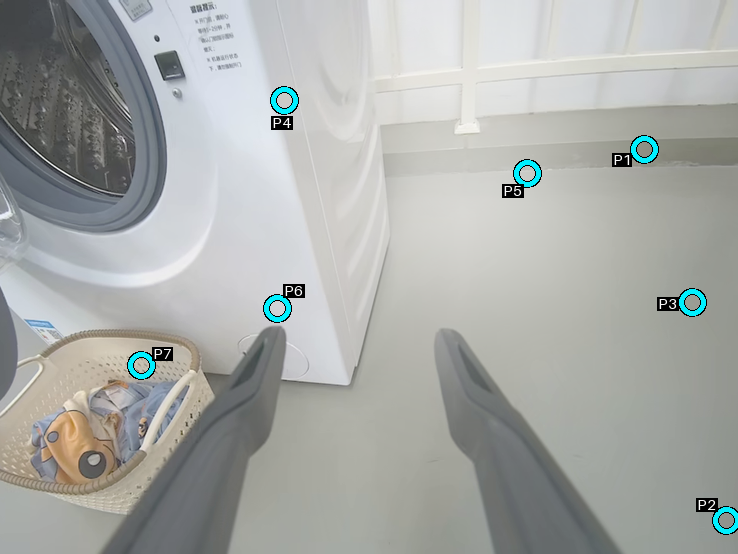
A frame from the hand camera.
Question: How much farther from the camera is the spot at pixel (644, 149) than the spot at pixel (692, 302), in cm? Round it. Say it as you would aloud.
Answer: Thirty-one centimetres

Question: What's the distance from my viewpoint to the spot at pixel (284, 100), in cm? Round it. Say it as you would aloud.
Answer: Thirty-two centimetres

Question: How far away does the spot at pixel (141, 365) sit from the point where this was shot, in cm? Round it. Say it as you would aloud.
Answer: Fifty-five centimetres

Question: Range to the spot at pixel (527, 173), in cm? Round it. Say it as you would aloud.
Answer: Ninety-nine centimetres

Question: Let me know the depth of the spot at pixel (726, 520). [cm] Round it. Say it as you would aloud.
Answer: Thirty-nine centimetres

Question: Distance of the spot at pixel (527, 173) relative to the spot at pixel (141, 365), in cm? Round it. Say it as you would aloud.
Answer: Ninety-six centimetres

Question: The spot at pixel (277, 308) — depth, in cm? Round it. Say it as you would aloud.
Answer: Forty-six centimetres

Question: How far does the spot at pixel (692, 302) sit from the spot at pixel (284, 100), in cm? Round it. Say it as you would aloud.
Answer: Sixty-eight centimetres

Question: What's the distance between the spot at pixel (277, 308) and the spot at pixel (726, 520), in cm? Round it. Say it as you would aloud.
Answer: Fifty-four centimetres

